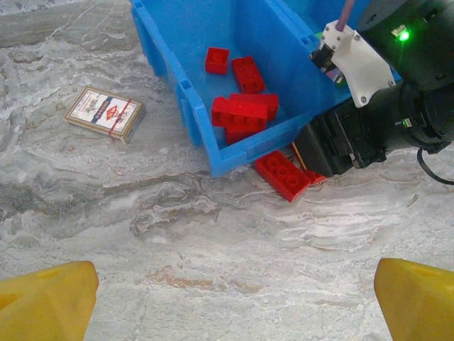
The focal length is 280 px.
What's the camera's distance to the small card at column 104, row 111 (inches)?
14.4 in
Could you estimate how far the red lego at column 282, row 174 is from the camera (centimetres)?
33.4 cm
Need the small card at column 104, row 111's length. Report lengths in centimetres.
9.1 cm
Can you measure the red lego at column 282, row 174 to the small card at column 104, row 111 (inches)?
9.7 in
